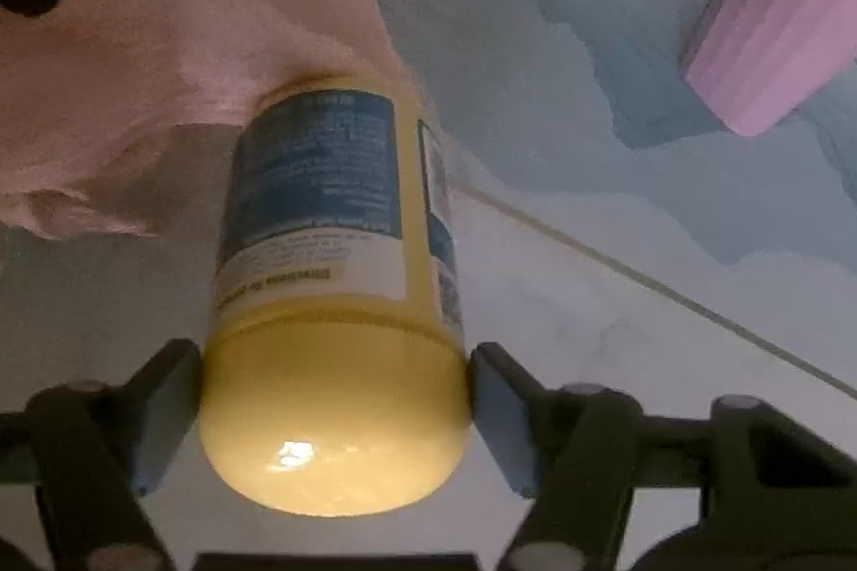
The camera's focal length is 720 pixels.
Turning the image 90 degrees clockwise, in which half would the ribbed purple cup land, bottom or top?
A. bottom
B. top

A

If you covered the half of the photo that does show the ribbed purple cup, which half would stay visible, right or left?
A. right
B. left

B

